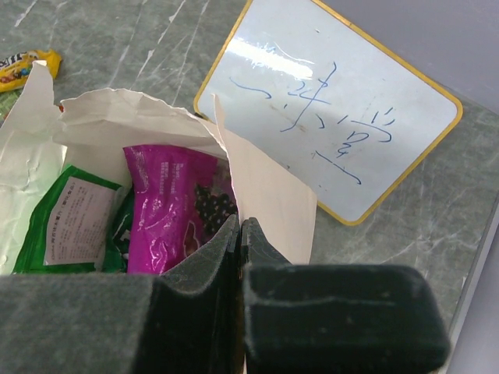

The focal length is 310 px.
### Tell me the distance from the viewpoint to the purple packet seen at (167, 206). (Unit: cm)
28.9 centimetres

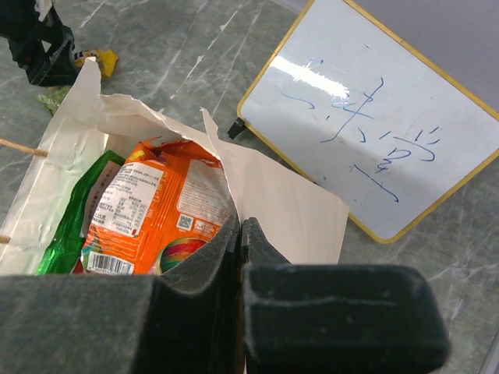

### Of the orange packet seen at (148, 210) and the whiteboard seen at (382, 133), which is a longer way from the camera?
the whiteboard

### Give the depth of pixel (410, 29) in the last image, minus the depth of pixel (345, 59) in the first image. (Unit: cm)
8.1 centimetres

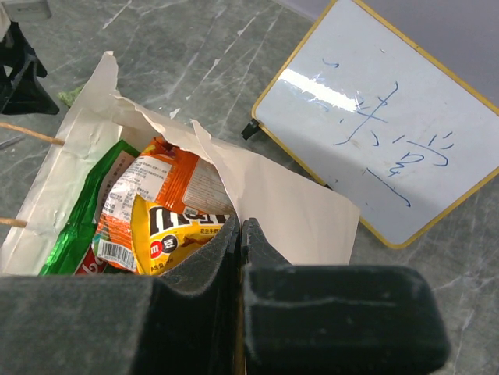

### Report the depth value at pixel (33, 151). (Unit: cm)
51.4 centimetres

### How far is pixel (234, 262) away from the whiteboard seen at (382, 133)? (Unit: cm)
37.3 centimetres

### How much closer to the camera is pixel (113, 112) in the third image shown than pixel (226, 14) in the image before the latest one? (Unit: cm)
25.4 centimetres

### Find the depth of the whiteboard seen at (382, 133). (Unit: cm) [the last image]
40.6 centimetres

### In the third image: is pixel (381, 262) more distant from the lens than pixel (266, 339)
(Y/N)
Y

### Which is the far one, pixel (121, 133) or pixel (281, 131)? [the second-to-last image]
pixel (281, 131)

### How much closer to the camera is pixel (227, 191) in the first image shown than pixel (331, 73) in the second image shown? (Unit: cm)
6.4 centimetres

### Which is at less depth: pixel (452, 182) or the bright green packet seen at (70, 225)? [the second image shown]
the bright green packet seen at (70, 225)

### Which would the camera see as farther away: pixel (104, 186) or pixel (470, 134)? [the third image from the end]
pixel (470, 134)

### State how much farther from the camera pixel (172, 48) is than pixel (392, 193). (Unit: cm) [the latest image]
13.7 centimetres

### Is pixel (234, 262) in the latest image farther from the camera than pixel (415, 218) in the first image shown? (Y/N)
N

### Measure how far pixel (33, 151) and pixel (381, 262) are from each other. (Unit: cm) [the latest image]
59.1 centimetres

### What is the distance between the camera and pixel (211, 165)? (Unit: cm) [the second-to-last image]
29.1 centimetres

